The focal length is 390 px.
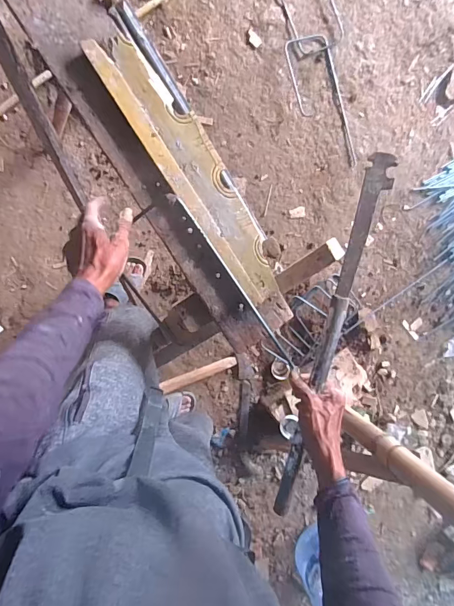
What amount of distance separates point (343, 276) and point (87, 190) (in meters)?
0.55

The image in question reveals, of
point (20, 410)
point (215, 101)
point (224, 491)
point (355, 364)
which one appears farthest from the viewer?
point (355, 364)

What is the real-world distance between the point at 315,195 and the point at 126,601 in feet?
4.55

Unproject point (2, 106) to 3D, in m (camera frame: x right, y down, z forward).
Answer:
(-0.736, -0.643, 1.267)

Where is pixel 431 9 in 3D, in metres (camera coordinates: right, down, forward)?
(0.752, -1.078, 1.419)

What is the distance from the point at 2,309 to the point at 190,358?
2.275ft

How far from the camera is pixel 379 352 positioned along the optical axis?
159.5 centimetres

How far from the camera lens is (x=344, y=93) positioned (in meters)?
1.39

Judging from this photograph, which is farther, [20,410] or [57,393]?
[57,393]

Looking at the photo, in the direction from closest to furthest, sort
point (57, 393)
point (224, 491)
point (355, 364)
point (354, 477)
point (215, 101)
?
point (57, 393) < point (224, 491) < point (215, 101) < point (355, 364) < point (354, 477)

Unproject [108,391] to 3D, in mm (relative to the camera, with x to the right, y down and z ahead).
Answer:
(-175, 131, 570)

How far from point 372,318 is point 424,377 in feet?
1.31

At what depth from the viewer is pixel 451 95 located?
1.50 metres

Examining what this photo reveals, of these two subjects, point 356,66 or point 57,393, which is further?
point 356,66

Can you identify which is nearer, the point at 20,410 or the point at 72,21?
the point at 20,410

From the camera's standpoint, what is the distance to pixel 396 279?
158.2 cm

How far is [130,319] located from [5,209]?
79.3 centimetres

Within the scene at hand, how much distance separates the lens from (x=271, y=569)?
172.5cm

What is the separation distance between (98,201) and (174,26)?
3.500 ft

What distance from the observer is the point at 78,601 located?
0.22 meters

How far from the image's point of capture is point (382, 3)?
1.38 meters

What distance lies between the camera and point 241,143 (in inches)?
53.63

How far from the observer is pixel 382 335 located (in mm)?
1577
